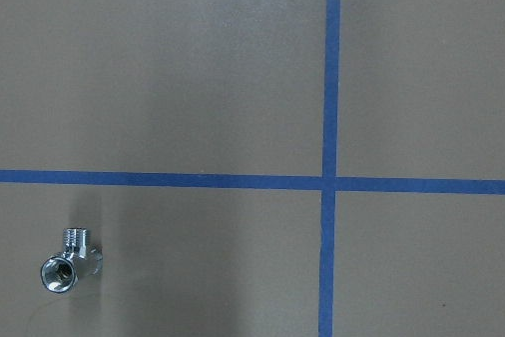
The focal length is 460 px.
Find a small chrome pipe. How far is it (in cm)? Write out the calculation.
Location: (79, 261)
Edges: (41, 275), (90, 245)
Span in pixels = sqrt((90 - 41)^2 + (275 - 245)^2) = 57 px
Physical span: about 4.1 cm
Distance from the camera = focal length * physical span / span in pixels = 460 * 4.1 / 57 = 33.1 cm
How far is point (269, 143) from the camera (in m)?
0.35
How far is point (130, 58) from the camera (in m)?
0.36
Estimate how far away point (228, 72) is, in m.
0.35
